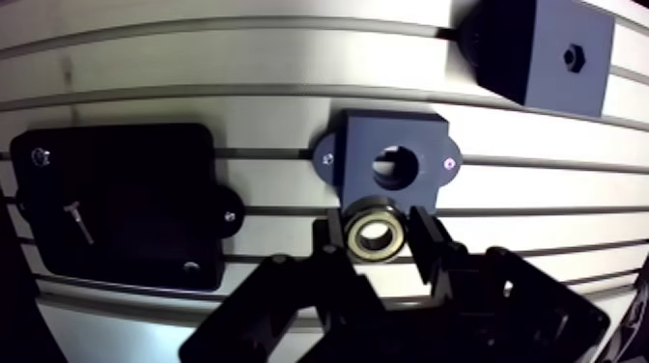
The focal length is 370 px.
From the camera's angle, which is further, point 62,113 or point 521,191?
point 521,191

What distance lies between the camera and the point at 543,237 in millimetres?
324

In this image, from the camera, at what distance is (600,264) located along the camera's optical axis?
0.346m

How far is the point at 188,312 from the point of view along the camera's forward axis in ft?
1.159

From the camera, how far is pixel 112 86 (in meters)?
0.256

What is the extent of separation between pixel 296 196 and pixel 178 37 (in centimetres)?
15.6

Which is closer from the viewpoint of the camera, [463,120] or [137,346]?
[463,120]

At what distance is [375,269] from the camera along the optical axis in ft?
1.095

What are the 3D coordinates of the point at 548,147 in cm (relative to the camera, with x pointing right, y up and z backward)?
(21.4, 3.4, -28.3)

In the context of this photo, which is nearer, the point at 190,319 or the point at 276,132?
the point at 276,132

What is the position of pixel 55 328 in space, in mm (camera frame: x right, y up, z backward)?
(-317, -179, -355)

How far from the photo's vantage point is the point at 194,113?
270 millimetres

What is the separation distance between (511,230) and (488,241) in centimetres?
2.7

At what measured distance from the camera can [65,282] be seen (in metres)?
0.342

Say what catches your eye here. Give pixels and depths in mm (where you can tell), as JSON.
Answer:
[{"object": "black flat box", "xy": [116, 212], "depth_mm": 292}, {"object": "blue cube", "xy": [539, 54], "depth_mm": 185}, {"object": "blue housing", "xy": [391, 164], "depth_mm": 285}, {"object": "metal ring bearing", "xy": [375, 237]}, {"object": "slotted table", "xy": [193, 58], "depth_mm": 252}]

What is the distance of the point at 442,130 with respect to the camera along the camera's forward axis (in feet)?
0.831

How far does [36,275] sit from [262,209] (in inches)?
11.68

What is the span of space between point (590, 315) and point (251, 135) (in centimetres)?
24.6
